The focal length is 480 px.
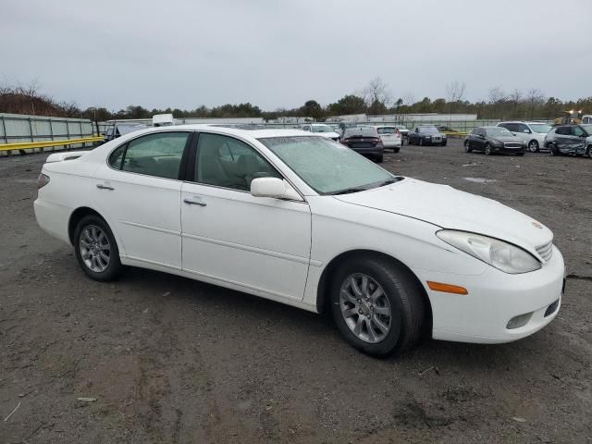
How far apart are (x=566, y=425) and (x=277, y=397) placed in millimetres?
1631

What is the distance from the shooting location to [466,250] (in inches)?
119

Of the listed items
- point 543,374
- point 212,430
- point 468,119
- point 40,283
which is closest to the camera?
point 212,430

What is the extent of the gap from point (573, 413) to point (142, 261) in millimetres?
3583

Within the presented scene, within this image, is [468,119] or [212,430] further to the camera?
[468,119]

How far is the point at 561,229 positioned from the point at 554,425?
5467mm

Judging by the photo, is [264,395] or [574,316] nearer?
[264,395]

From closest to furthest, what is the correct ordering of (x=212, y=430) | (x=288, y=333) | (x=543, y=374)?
(x=212, y=430), (x=543, y=374), (x=288, y=333)

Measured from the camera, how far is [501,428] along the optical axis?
8.70ft

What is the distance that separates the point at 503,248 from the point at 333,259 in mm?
1123

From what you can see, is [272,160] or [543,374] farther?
[272,160]

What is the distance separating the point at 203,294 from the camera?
15.3 feet

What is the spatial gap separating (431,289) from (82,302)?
3.15 metres

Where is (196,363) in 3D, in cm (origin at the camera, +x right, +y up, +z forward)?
(-70, -99, 339)

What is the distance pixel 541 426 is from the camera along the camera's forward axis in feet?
8.73

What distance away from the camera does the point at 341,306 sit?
3516mm

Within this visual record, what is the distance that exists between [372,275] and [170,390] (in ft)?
4.92

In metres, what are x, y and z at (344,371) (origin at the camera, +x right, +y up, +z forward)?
(0.33, -1.00, 3.25)

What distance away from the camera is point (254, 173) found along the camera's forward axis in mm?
3938

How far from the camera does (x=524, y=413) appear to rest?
2779 mm

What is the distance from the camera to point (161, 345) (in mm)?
3660

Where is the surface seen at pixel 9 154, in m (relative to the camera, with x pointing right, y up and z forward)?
(-14.01, 3.28, 23.70)

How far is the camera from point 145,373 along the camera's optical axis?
3258 millimetres
